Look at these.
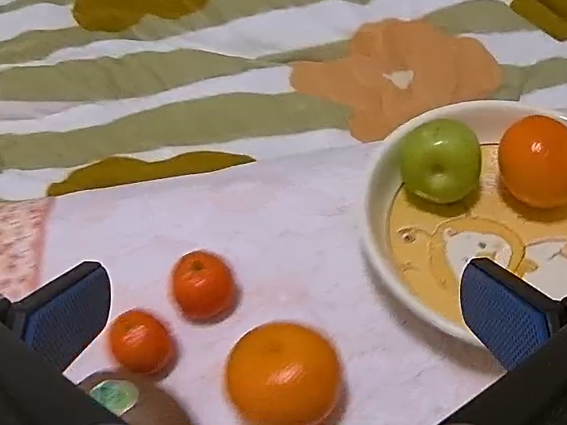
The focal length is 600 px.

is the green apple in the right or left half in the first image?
Right.
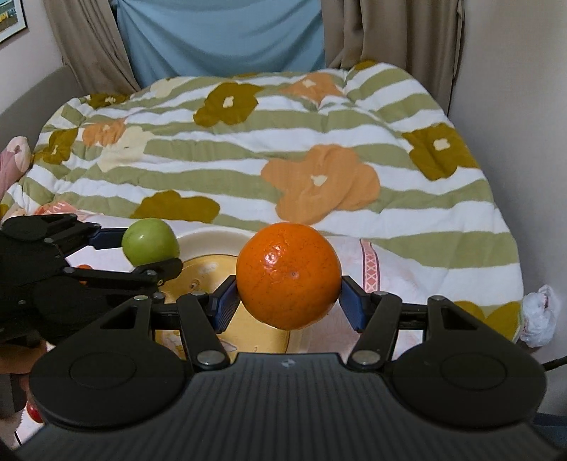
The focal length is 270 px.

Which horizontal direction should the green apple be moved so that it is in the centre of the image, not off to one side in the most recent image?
Right.
